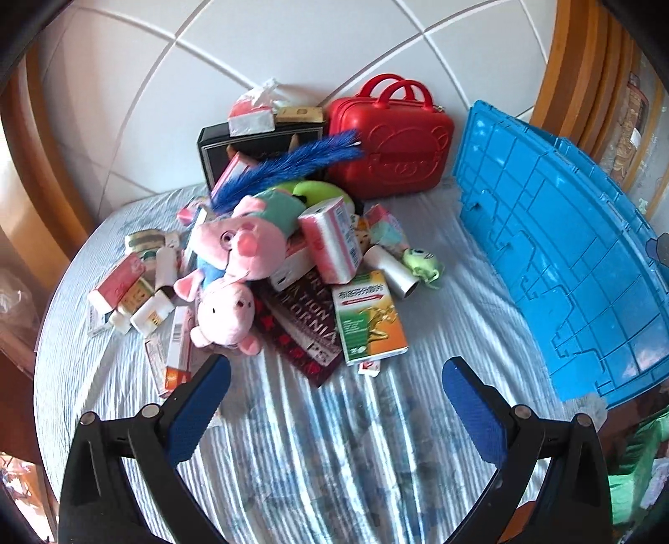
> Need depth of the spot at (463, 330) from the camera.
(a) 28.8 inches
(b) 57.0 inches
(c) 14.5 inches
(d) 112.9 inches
c
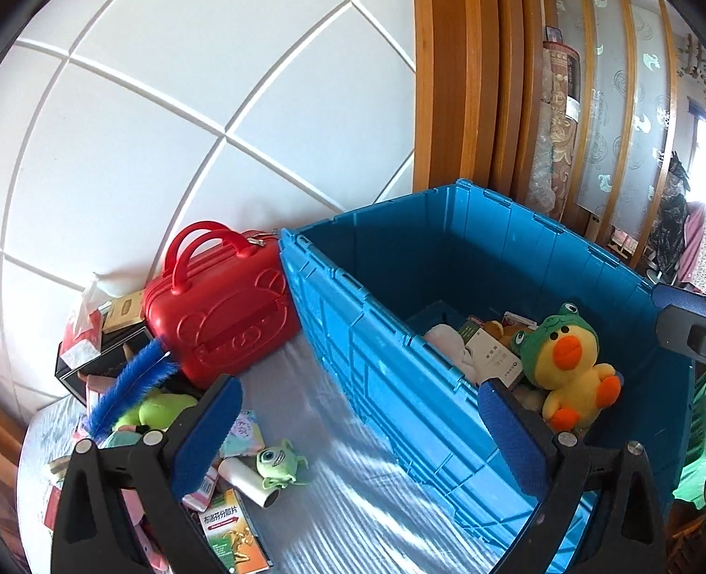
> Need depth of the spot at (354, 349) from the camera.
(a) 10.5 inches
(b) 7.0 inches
a
